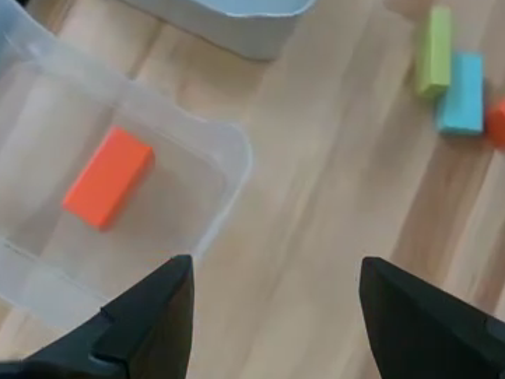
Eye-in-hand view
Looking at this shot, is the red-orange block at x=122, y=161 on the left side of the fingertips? yes
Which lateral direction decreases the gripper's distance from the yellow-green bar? right
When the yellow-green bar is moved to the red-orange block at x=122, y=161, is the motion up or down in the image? down
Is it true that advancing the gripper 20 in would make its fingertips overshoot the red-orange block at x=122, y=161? yes
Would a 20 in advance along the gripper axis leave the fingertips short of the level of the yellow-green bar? no
